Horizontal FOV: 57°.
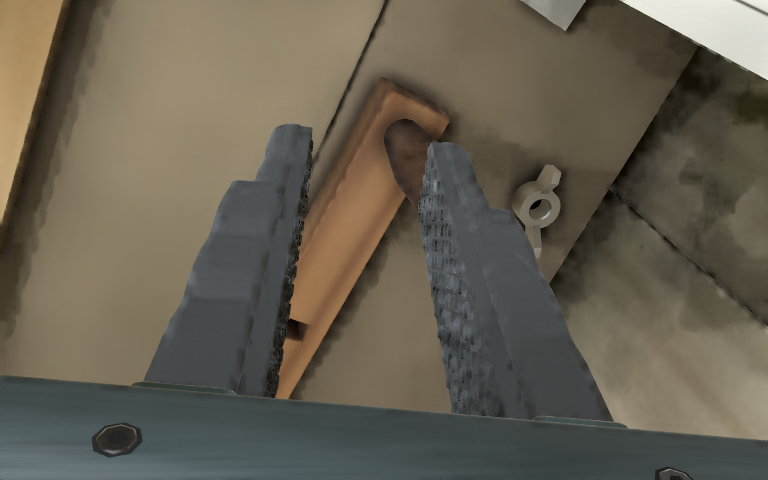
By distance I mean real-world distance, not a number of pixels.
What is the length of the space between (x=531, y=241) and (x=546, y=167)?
0.04 metres

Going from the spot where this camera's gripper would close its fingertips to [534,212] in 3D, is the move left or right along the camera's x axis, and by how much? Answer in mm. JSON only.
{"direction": "right", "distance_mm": 85}

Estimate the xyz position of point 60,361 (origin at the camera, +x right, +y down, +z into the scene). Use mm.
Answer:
(-168, 63, 365)

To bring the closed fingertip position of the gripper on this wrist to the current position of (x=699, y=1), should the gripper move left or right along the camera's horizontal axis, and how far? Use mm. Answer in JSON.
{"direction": "right", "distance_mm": 62}

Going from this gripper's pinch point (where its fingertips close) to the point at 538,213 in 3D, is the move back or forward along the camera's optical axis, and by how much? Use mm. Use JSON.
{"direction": "forward", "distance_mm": 163}

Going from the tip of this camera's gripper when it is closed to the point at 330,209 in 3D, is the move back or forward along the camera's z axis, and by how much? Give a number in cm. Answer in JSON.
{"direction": "forward", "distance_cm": 12.0}

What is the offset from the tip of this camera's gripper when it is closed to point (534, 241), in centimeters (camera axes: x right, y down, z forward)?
(8.3, 2.1, 15.7)

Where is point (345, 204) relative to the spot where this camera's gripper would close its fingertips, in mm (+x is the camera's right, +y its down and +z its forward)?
(-13, 3, 120)

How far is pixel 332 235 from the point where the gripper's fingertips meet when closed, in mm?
129

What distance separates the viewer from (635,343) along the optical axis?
0.36 meters

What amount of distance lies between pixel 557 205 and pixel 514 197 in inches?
0.88

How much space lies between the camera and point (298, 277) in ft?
1.12

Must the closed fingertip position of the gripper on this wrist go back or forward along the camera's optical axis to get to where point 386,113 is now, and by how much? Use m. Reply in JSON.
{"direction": "forward", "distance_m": 0.103}

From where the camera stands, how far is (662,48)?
0.35m

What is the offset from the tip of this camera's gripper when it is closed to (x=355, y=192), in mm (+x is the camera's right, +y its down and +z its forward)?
(-8, -2, 118)

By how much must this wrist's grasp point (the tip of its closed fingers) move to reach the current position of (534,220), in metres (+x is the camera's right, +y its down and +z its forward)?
(0.083, 0.010, 0.158)

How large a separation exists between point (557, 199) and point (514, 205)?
0.87 inches

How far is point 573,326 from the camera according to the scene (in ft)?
1.35

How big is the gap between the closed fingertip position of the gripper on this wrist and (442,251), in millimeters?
54

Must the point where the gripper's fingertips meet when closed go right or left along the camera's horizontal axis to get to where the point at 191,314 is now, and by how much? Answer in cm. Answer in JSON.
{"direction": "left", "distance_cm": 2.5}
